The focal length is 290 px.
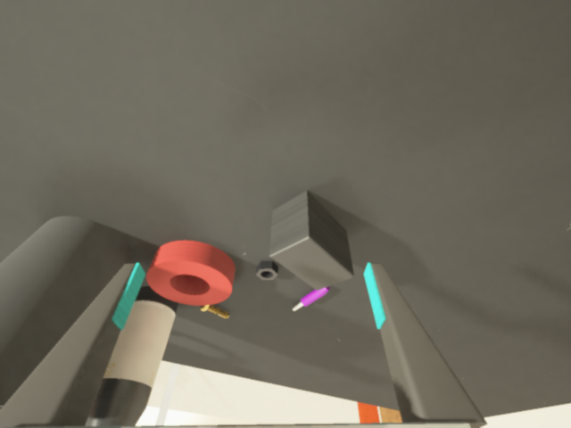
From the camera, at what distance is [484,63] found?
0.130 meters

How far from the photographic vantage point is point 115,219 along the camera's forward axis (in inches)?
8.20

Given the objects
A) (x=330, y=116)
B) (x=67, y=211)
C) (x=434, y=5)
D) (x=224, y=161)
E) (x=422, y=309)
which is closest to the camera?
(x=434, y=5)

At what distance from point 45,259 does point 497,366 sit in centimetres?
52.9

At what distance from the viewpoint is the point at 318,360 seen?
402 mm

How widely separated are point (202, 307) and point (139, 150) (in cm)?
17.5

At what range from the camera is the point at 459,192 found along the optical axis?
0.599 feet

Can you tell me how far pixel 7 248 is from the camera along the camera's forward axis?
235 mm

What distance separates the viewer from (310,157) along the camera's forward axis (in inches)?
6.57

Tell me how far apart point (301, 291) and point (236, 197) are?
126 mm

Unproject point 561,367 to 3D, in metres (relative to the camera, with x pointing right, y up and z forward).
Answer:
(0.384, -0.214, 0.400)

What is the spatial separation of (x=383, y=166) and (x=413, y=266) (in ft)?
0.365

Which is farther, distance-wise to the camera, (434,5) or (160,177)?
(160,177)

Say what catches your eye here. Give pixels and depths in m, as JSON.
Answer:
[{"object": "block", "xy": [310, 242], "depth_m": 0.159}, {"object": "cup", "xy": [51, 290], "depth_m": 0.165}, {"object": "nut", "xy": [267, 267], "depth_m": 0.234}, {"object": "bolt", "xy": [215, 309], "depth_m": 0.291}, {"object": "plug", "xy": [311, 298], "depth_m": 0.266}, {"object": "bottle", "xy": [134, 361], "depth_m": 0.227}]

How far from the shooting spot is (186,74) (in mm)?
136

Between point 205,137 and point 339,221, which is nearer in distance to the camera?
point 205,137

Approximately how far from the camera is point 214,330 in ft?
1.113

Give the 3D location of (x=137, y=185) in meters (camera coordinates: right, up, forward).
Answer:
(-0.095, 0.019, 0.185)
